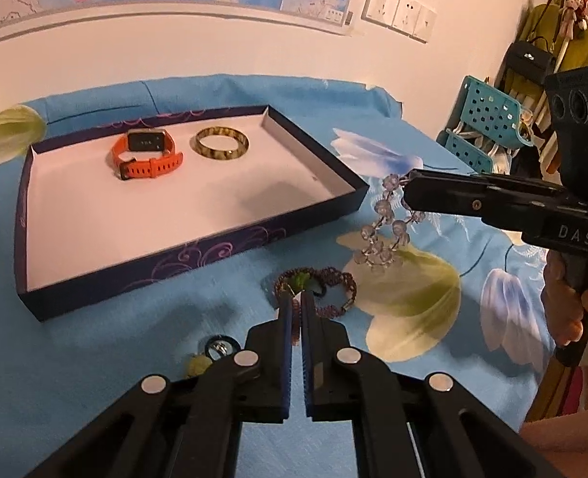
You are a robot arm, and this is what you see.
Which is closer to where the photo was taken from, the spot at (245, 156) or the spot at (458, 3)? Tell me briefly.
The spot at (245, 156).
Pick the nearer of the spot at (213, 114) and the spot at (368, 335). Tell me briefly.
The spot at (368, 335).
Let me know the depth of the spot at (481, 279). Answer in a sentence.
It's roughly 10.6 inches from the lens.
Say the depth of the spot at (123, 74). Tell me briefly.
11.6 inches from the camera.
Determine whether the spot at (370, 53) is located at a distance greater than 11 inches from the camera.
yes
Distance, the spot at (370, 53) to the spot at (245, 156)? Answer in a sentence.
They're about 15.8 inches apart.
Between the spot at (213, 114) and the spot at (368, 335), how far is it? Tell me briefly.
Around 11.4 inches, point to point.
